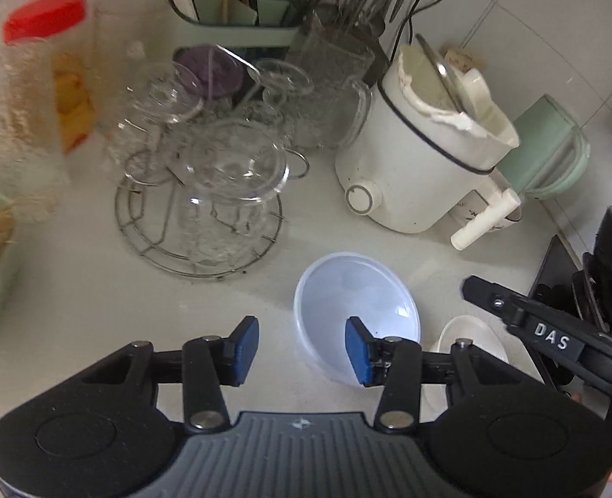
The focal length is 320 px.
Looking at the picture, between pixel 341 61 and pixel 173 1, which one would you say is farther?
pixel 341 61

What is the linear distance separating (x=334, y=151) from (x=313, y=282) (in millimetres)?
235

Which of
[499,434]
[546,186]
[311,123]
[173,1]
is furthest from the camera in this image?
[546,186]

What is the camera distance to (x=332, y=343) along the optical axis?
280 millimetres

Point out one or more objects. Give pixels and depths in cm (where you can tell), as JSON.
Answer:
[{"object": "white dish", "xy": [472, 327], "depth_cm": 30.6}, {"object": "pale blue bowl", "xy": [355, 311]}, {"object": "wire glass rack", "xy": [198, 272]}]

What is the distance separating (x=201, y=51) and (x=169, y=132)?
77 millimetres

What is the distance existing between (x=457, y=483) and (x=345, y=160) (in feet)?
1.211

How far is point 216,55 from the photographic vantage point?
22.1 centimetres

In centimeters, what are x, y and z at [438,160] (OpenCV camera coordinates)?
(13.1, -8.7, 29.1)

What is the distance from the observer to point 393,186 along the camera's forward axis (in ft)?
1.109

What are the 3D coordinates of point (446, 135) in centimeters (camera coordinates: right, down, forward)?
(13.2, -10.6, 26.9)

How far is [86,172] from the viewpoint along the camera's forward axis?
10.78 inches

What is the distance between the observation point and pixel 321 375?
10.43 inches

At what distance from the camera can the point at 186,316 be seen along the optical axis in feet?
0.814

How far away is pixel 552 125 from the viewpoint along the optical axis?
17.40 inches

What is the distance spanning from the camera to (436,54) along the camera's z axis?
25.9 cm

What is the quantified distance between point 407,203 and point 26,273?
393mm

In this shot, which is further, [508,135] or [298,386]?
[508,135]
